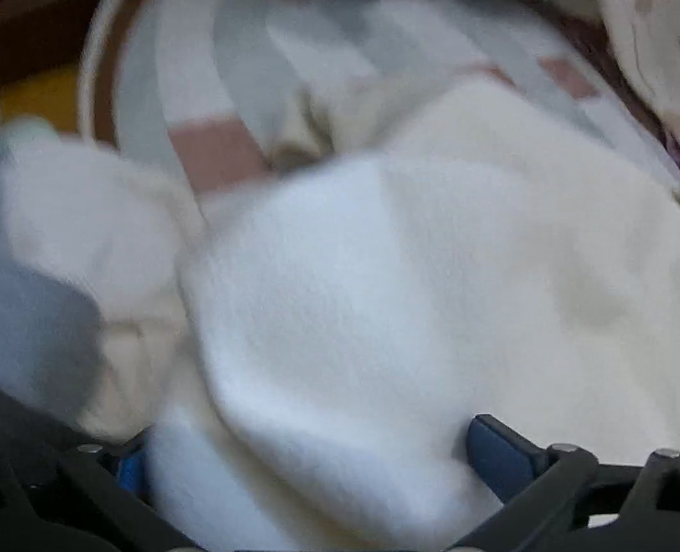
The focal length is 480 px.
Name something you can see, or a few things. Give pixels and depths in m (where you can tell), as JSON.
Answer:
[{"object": "cream cloth", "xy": [94, 236], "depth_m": 0.189}, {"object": "white fleece garment", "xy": [446, 300]}]

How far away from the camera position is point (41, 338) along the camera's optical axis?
0.417 ft

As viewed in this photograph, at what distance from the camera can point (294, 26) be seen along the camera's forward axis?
0.395 metres

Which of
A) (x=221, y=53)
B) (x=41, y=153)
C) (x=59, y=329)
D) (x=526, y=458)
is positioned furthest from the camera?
(x=221, y=53)

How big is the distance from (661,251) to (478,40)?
34.0 centimetres

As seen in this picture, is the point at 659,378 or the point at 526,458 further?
the point at 659,378

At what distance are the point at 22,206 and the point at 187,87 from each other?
0.176m

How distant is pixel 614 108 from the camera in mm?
446

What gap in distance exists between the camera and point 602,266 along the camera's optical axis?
0.190 m

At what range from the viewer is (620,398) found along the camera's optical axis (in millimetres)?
180

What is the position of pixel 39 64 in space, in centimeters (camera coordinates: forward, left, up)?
(31.4, 24.5, 18.2)

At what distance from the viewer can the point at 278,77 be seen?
355 mm

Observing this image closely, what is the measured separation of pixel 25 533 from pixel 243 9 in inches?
15.77

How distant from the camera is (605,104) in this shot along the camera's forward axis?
1.456ft

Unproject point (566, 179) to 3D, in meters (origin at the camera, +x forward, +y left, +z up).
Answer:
(0.202, -0.105, 0.046)

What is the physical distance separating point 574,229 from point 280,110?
227mm

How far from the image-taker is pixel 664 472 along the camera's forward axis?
0.074 m

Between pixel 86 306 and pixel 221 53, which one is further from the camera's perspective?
pixel 221 53
